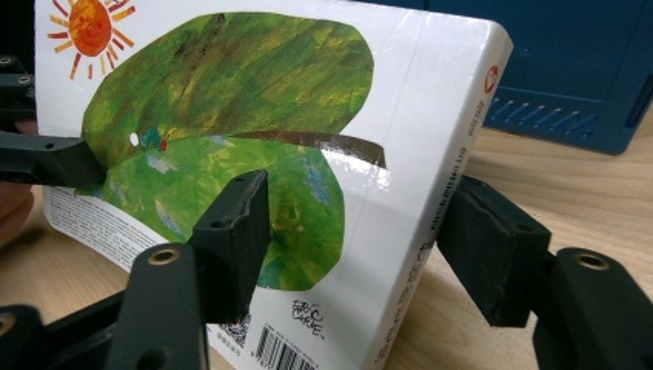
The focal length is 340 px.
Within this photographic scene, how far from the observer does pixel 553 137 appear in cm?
15.6

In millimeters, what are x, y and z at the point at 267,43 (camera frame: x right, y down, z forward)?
(-17, -40, 95)

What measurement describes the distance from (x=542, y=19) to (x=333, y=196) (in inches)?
4.21

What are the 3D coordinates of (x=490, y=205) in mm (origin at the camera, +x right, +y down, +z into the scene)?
(37, 5, 75)

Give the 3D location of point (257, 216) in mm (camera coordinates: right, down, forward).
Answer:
(-17, 8, 82)

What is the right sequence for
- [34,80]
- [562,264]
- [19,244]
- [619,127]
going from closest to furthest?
[562,264], [619,127], [34,80], [19,244]

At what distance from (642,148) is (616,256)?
56 mm

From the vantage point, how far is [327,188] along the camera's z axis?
0.089 m

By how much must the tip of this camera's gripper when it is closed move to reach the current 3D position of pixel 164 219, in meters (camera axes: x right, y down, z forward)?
(-0.069, 0.006, 0.012)

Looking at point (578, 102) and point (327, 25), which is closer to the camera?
point (327, 25)

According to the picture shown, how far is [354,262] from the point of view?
8.6 cm

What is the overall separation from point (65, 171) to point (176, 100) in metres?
0.065

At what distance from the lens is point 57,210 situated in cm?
17.2

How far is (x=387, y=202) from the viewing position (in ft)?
0.268

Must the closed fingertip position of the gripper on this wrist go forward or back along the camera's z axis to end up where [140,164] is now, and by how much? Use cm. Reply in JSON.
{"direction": "forward", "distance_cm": 2.6}

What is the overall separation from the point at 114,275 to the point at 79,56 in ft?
0.395

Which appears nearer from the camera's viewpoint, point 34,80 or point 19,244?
point 34,80

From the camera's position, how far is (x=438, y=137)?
2.99 inches

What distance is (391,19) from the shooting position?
8.0cm

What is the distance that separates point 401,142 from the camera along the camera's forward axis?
80 mm

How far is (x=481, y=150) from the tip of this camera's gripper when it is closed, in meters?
0.092

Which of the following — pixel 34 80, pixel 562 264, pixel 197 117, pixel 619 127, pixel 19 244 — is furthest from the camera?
pixel 19 244

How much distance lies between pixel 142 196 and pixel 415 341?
119 millimetres

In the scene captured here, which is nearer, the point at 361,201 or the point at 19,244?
the point at 361,201

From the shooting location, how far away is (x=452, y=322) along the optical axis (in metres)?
0.124

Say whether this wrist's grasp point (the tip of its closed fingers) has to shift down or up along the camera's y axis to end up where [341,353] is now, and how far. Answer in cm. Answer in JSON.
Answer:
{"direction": "down", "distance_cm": 3.8}

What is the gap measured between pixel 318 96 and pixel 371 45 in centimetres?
1.9
